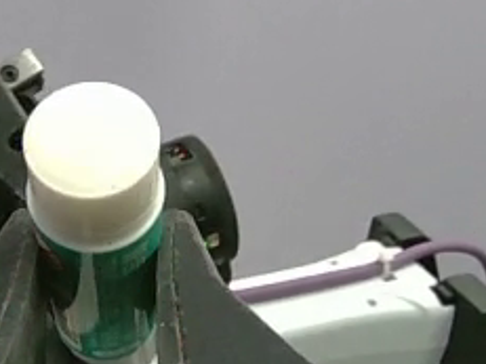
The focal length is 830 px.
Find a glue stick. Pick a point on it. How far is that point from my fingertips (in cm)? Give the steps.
Where the fingertips would meet: pixel (106, 230), depth ≈ 14.9 cm
Glue stick: pixel (91, 135), depth ≈ 11.2 cm
Forward = object depth - fingertip depth = 11.2 - 14.9 = -3.7 cm
Right of the fingertips ≈ 0.0 cm
Down from the fingertips ≈ -1.7 cm
Total distance = √(forward² + right² + down²) = √((-3.7)² + 0.0² + (-1.7)²) = 4.1 cm
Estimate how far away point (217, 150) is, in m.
0.817
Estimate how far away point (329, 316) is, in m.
0.397
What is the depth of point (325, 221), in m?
0.816
